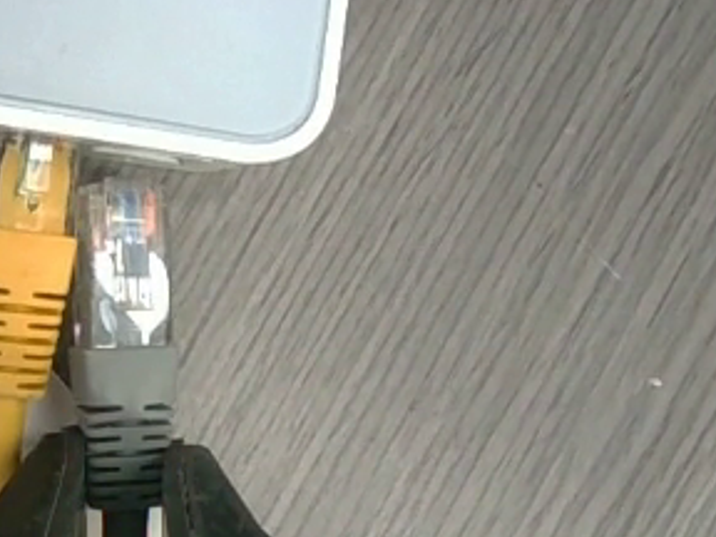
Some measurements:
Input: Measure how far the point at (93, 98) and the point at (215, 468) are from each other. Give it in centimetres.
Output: 4.7
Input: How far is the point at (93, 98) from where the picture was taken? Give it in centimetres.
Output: 12.8
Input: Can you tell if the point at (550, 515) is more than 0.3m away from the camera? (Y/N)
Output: N.
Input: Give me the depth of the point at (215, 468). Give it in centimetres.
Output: 12.7
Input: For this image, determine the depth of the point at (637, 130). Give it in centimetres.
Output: 18.5
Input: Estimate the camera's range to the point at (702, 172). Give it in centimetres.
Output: 18.9
